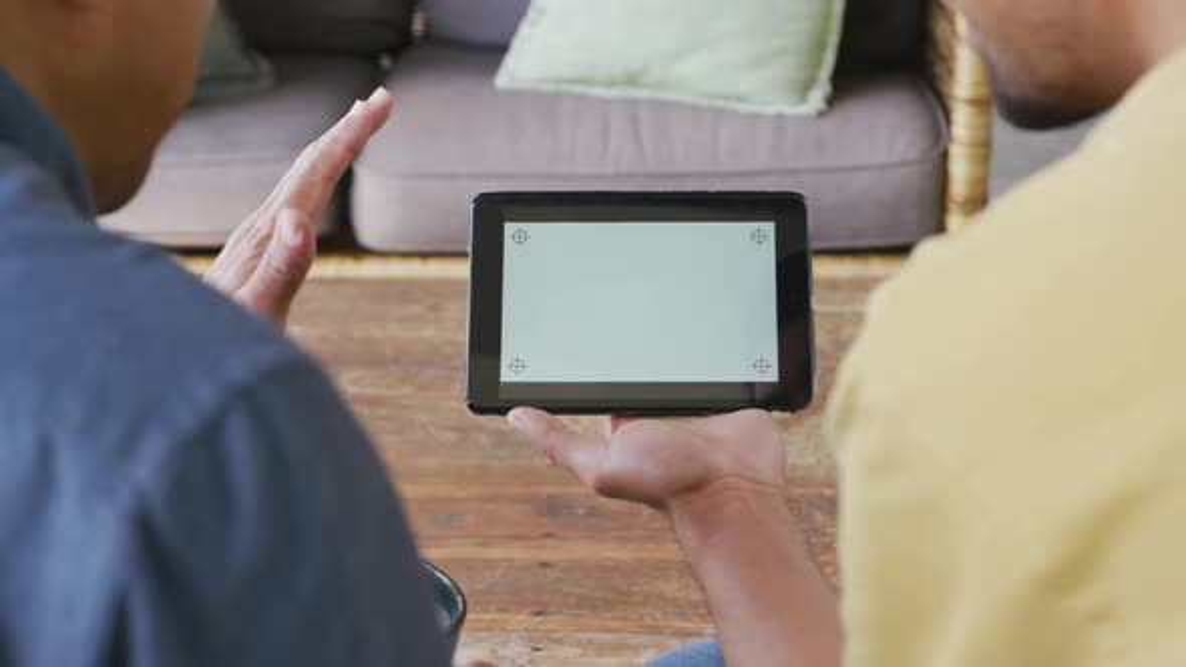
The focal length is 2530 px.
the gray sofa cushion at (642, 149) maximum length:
0.6 meters
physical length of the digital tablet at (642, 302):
0.2 meters
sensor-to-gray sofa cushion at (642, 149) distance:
2.5 meters
